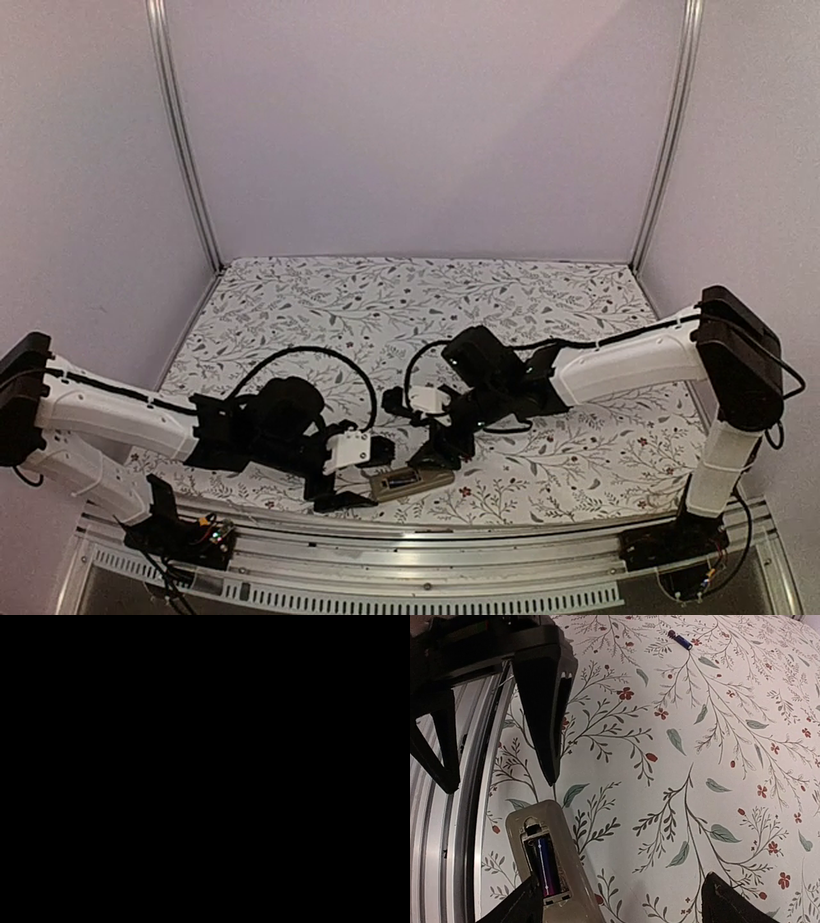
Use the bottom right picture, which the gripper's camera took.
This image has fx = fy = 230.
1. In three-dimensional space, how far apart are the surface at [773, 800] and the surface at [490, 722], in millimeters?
315 mm
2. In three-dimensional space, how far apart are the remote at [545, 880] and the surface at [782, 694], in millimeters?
366 mm
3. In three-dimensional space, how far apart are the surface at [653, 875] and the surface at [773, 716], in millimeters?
240 mm
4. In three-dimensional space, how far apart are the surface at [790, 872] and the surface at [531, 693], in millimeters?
258 mm
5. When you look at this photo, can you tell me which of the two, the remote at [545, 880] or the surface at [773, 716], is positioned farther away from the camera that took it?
the surface at [773, 716]
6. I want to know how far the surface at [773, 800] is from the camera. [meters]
0.197 m
